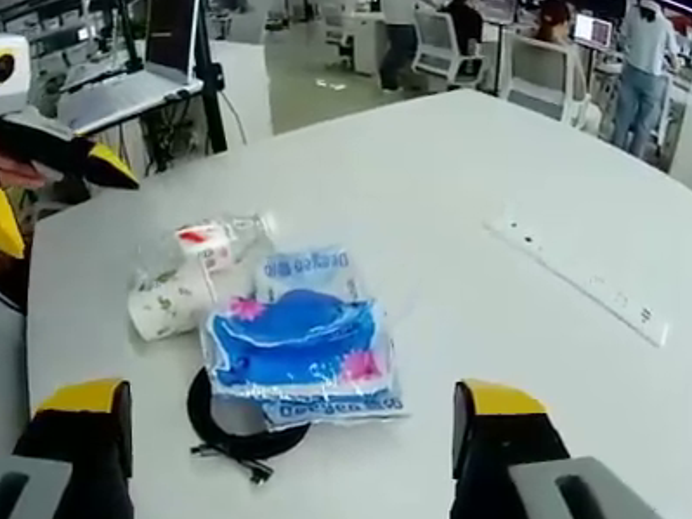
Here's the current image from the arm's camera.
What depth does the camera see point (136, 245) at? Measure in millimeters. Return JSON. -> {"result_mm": 438}
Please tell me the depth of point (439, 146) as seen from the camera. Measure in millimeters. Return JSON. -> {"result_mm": 678}
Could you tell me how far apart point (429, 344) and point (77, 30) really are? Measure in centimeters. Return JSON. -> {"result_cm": 486.3}
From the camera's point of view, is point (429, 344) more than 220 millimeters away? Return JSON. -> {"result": true}
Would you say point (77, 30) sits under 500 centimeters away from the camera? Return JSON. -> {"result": true}
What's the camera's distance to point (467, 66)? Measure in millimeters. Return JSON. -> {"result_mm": 2583}
